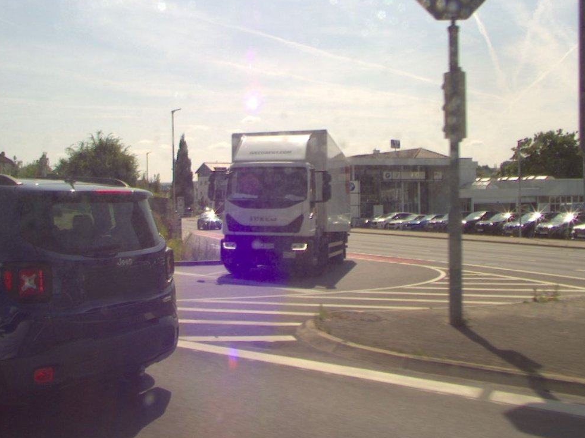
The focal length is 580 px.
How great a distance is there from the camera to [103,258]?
3.39 meters

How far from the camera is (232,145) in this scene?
15.3m

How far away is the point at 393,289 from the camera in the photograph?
12.4 metres

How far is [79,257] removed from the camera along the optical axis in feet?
10.7

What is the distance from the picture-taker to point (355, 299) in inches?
416

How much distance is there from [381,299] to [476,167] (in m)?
72.6

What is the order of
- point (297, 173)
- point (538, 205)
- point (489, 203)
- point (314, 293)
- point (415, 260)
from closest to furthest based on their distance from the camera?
1. point (314, 293)
2. point (297, 173)
3. point (415, 260)
4. point (489, 203)
5. point (538, 205)

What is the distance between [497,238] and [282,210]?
85.8 feet

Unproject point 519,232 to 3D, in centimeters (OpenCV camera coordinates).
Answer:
(1351, 76, 3673)

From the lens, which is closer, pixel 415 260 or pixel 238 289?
pixel 238 289

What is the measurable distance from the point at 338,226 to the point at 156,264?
541 inches

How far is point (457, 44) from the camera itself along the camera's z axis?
283 inches

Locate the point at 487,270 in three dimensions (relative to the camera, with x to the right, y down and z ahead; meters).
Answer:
(5.70, 1.43, 17.97)

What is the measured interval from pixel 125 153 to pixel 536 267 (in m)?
28.0

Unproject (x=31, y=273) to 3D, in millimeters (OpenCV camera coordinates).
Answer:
(-1513, 307, 3274)

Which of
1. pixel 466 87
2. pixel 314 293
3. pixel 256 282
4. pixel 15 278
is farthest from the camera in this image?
pixel 256 282

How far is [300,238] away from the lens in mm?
13338

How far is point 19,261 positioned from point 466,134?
18.8 feet

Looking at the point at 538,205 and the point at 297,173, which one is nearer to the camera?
the point at 297,173

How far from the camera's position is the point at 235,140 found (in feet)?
50.6

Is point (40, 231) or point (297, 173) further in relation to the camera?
point (297, 173)

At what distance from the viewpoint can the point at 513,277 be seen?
16.1m

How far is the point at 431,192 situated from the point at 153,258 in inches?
2709
